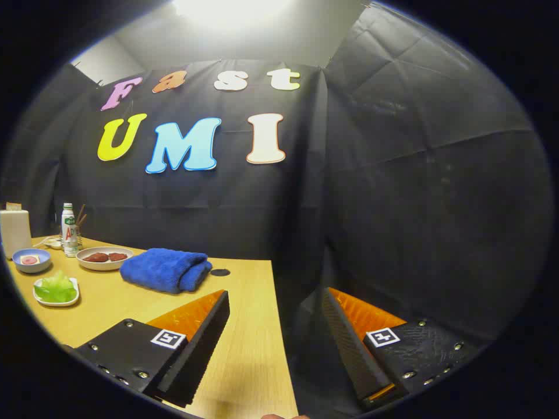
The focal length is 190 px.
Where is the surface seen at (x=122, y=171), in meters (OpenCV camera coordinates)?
(-0.669, -0.191, 0.569)

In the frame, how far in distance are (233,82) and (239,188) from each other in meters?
0.53

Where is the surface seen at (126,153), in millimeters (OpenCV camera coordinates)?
(-654, -276, 558)

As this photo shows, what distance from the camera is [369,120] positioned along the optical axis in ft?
1.53

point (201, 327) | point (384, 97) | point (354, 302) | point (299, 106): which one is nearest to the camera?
point (201, 327)

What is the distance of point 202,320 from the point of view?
7.0 cm

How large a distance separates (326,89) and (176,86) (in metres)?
0.69

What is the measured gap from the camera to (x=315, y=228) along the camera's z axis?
687 mm

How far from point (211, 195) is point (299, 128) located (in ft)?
1.38

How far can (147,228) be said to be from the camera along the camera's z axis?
2.062 ft

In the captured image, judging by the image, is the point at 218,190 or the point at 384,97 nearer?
the point at 384,97

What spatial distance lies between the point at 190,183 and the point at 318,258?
0.58m

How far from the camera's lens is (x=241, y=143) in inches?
25.64

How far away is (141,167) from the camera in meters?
0.62

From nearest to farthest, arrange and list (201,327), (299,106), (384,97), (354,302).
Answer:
(201,327) < (354,302) < (384,97) < (299,106)

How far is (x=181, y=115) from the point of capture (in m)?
0.62

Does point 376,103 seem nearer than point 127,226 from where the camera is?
Yes

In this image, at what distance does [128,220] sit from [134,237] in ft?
0.29

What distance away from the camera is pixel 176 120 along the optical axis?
0.62 m

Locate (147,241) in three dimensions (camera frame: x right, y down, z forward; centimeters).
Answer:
(-54.9, 15.2, 62.7)

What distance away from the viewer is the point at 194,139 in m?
0.64

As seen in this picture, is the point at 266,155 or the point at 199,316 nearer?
the point at 199,316

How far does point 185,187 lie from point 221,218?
0.20 meters
